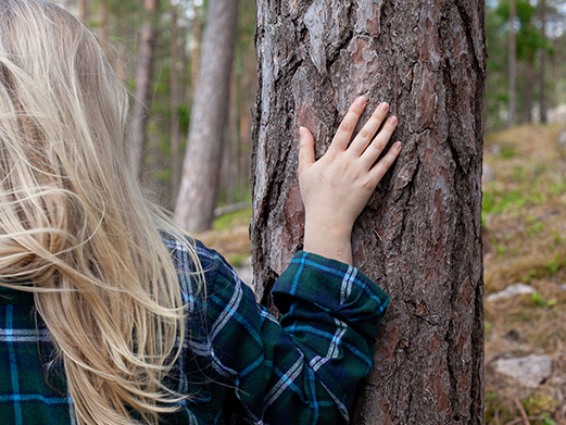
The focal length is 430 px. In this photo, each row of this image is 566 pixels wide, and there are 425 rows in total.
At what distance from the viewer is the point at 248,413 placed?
119 centimetres

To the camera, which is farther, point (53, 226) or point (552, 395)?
point (552, 395)

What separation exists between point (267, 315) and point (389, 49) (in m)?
0.87

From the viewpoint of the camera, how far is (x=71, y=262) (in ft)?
3.28

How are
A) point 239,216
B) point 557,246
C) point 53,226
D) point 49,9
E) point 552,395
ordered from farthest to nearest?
point 239,216 → point 557,246 → point 552,395 → point 49,9 → point 53,226

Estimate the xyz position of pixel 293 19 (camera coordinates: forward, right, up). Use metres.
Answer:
(1.42, 0.03, 0.63)

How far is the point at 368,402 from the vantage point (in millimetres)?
1384

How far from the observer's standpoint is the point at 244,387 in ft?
3.69

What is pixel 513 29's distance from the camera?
16936mm

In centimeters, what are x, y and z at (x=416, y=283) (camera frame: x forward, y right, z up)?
(136, 41, -22)

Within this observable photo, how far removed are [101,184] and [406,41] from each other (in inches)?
38.1

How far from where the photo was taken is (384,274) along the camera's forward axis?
4.49ft

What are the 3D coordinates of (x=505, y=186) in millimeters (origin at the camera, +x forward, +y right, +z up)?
(7004, 3539, 415)

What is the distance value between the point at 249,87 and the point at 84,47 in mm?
22102

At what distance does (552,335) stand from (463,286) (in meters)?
1.94

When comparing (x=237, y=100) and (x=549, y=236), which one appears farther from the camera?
(x=237, y=100)

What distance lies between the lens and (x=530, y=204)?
18.3 ft

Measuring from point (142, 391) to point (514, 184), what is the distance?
7.49 m

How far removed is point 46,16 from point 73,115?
30 cm

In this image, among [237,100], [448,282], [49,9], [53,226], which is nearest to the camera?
[53,226]

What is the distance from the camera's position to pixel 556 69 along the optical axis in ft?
94.5

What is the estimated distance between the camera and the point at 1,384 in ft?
3.08
